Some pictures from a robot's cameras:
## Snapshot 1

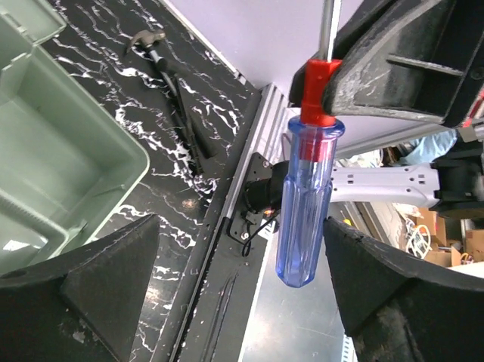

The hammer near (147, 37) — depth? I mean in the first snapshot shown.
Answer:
around 49.7 centimetres
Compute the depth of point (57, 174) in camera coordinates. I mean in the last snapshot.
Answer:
around 38.0 centimetres
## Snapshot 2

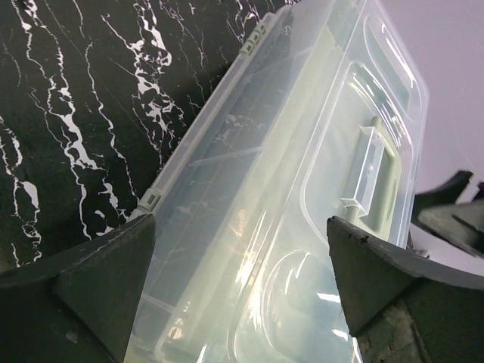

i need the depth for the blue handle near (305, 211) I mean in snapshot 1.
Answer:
around 13.7 centimetres
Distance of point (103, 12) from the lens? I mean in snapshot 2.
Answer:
around 34.1 centimetres
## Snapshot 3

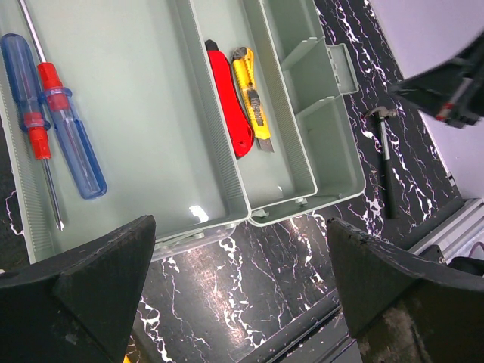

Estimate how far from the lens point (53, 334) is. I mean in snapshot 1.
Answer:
around 6.8 centimetres
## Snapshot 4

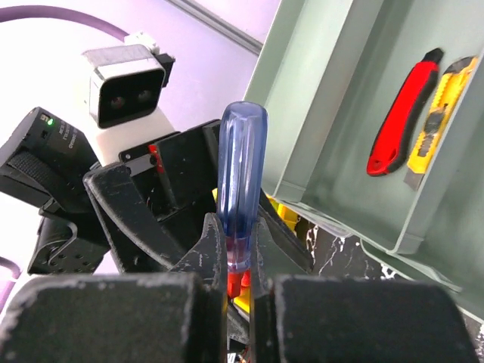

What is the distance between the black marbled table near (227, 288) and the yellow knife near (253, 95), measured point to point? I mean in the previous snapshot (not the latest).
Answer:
around 30.3 centimetres
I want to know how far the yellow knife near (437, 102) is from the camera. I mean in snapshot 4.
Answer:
around 31.7 centimetres
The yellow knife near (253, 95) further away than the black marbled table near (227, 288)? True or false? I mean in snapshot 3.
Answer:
false
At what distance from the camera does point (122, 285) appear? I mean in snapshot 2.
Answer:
around 11.1 centimetres
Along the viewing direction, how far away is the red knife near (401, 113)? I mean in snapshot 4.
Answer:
around 33.8 centimetres
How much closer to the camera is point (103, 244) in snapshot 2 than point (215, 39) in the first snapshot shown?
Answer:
57.1 centimetres
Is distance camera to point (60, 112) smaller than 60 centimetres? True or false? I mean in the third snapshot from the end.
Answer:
true
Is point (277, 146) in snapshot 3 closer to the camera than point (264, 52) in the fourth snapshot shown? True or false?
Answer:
true
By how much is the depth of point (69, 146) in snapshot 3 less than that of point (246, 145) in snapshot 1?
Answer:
39.5 centimetres
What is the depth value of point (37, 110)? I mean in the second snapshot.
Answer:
around 28.8 centimetres
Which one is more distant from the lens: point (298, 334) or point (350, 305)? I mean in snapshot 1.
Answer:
point (298, 334)
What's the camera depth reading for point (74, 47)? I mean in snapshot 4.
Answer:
around 68.9 centimetres
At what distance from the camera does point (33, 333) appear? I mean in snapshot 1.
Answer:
around 6.2 centimetres
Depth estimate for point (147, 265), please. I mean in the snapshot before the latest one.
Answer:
around 13.8 centimetres
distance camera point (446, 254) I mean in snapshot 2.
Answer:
around 79.8 centimetres
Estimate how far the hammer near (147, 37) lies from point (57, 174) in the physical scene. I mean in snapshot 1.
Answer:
around 27.5 centimetres
